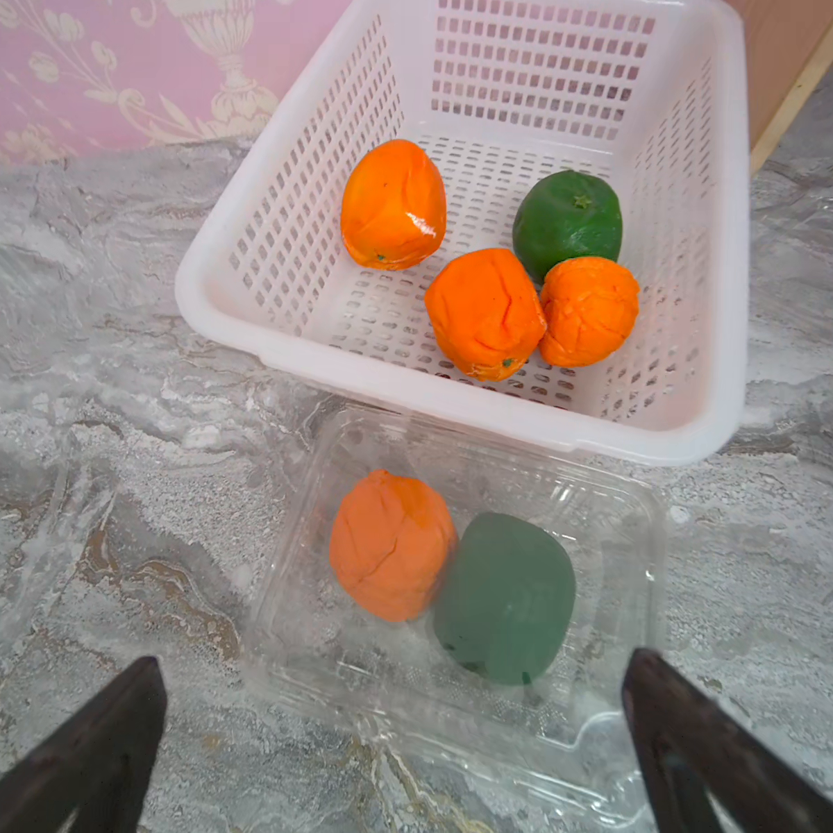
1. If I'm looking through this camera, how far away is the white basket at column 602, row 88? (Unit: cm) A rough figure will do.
Around 38 cm.
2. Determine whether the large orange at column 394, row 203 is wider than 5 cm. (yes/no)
yes
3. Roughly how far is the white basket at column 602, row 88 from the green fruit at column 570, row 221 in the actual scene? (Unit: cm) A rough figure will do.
Straight line: 16 cm.
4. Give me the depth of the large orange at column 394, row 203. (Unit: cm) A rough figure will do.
Approximately 30 cm.
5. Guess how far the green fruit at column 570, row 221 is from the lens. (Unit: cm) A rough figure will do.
It's roughly 30 cm from the lens.
